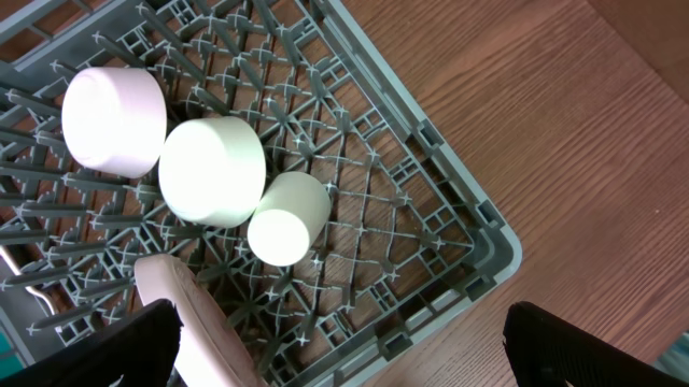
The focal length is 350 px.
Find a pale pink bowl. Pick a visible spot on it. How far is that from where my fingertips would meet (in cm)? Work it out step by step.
Where the fingertips would meet: pixel (340, 320), depth ~ 9.5 cm
Pale pink bowl: pixel (113, 105), depth ~ 32.4 cm
Ahead = object depth - fingertip depth = 32.4 - 9.5 = 22.9 cm
Right of the fingertips ~ -21.3 cm
Down from the fingertips ~ -11.6 cm
Straight-line distance = sqrt(ahead**2 + right**2 + down**2) = sqrt(22.9**2 + (-21.3)**2 + (-11.6)**2) = 33.4 cm
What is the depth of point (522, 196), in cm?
42.3
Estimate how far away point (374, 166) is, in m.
0.42
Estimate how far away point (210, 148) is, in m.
0.32
